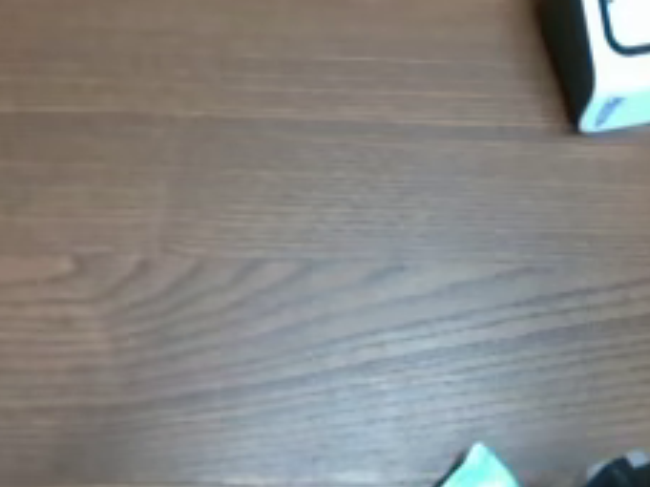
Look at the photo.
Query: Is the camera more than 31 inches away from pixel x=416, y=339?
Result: No
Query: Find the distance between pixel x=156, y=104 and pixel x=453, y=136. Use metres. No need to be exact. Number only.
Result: 0.18
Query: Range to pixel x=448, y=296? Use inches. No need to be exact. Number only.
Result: 22
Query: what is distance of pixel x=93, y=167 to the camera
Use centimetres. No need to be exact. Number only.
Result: 55
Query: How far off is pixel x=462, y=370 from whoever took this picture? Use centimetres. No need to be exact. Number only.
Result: 54
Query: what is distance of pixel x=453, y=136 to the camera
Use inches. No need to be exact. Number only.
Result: 23
